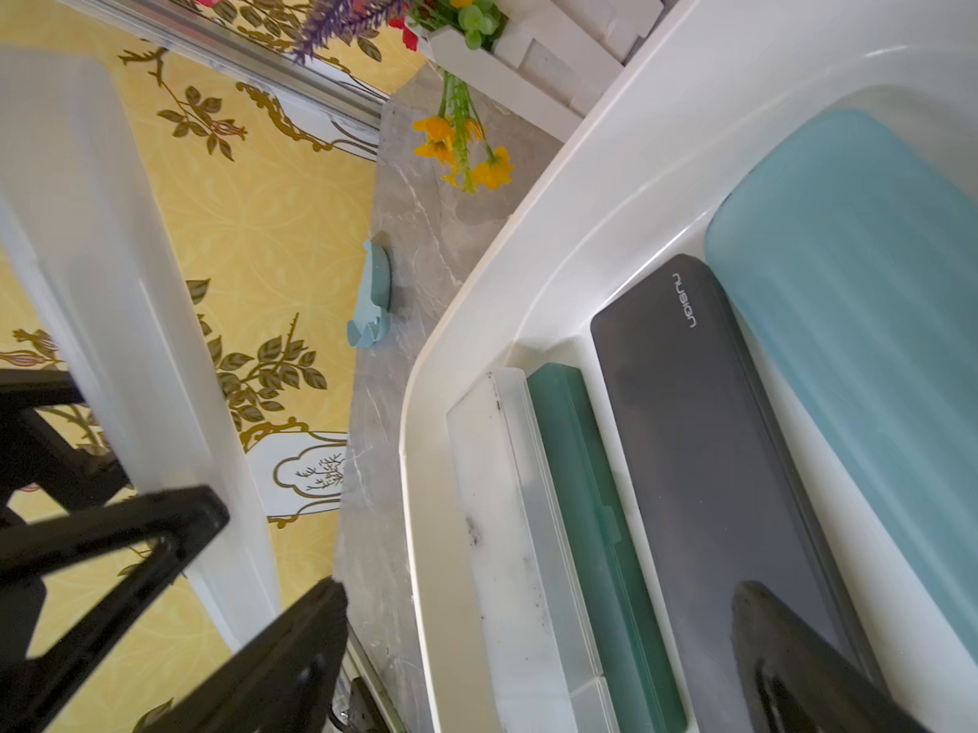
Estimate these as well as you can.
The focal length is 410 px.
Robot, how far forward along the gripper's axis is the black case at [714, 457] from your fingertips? 3.3in
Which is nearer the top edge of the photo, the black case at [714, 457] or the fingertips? the black case at [714, 457]
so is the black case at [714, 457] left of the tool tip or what no
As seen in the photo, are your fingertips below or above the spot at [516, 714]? above
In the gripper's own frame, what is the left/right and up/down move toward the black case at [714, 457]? right by 3.1in / down by 1.0in
